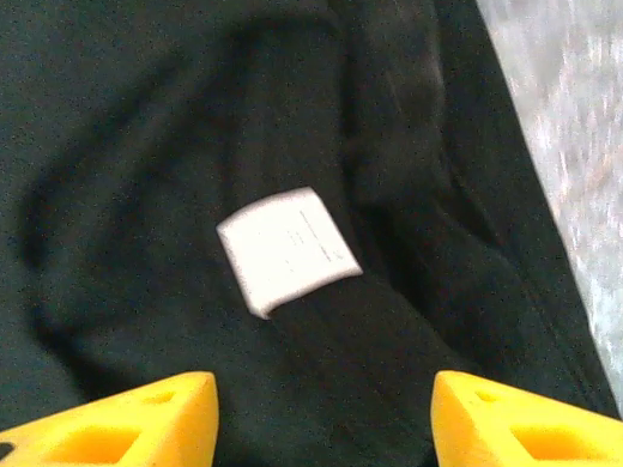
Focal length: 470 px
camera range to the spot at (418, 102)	136 millimeters
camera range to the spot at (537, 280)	139 millimeters
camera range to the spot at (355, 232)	134 millimeters
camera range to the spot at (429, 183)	136 millimeters
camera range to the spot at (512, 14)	134 millimeters
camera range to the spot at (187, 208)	136 millimeters
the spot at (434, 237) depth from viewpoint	137 millimeters
